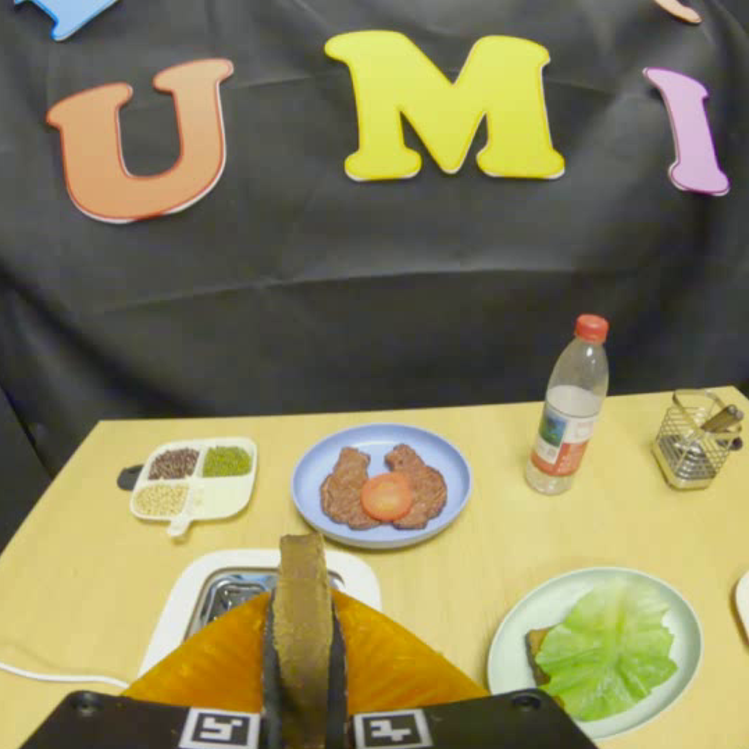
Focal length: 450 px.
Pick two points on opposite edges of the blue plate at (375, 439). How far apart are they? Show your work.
Physical span ~ 20.7 cm
Edge pixels: (292, 486), (470, 486)
Span in pixels = 470 - 292 = 178 px
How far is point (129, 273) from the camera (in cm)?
67.2
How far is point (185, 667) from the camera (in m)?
0.087
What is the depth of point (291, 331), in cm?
73.8
